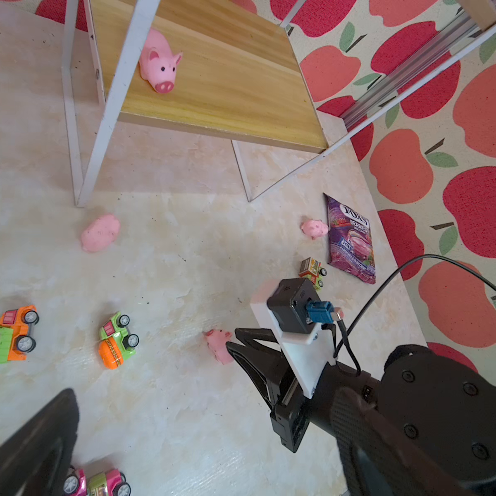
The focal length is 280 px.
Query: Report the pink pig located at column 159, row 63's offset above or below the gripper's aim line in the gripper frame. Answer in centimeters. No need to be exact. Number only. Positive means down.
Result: -11
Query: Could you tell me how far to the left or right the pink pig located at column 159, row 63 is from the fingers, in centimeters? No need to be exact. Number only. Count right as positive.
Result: -4
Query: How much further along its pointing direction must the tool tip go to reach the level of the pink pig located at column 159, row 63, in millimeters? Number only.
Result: 207
